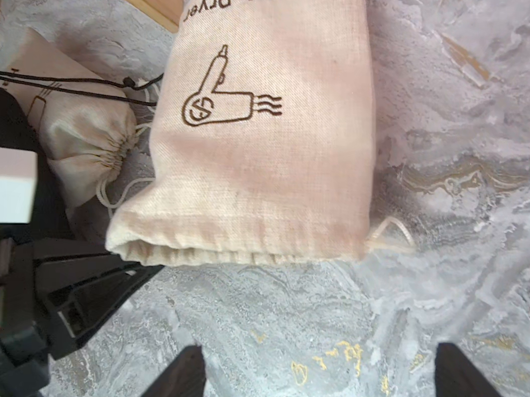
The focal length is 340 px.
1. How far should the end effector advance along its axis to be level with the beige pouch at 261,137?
5.6 inches
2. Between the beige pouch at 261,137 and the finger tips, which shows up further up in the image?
The beige pouch at 261,137
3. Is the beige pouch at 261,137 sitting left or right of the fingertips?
Left
